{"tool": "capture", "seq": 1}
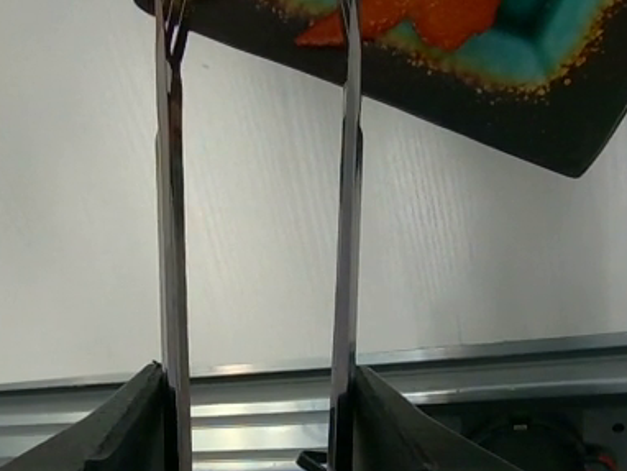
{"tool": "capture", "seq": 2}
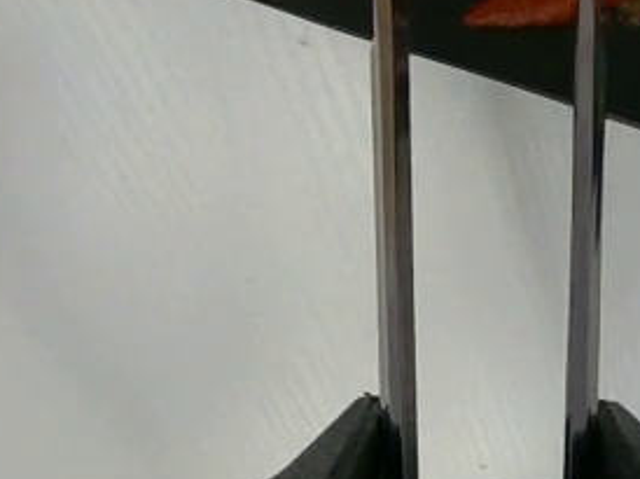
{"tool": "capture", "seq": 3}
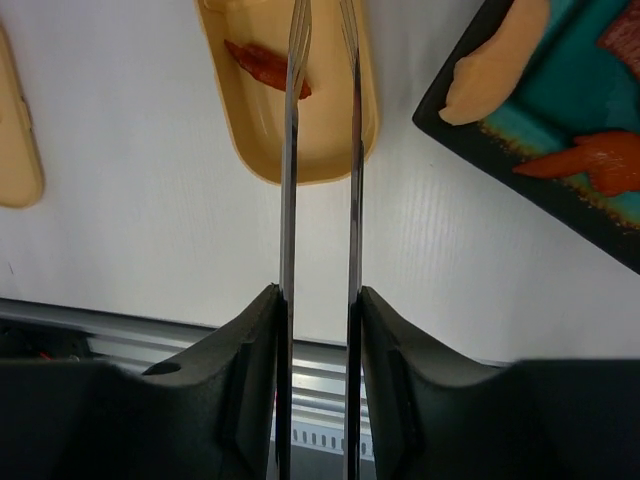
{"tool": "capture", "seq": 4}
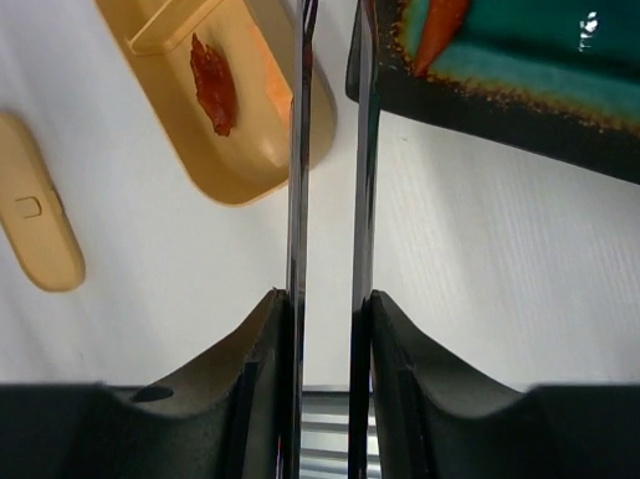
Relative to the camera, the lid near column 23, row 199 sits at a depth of 0.49 metres.
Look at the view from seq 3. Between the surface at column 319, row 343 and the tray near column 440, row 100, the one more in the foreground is the tray near column 440, row 100.
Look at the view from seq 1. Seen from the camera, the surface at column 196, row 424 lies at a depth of 0.41 metres.
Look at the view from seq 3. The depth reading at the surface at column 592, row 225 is 0.25 metres.
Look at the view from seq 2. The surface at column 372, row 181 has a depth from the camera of 0.26 metres.
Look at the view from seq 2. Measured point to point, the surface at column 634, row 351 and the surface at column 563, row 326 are 0.02 metres apart.
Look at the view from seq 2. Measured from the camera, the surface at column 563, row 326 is 0.27 metres away.
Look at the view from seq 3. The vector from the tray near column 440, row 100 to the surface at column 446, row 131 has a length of 0.02 metres.
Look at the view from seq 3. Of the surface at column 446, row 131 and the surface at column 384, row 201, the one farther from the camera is the surface at column 384, row 201.
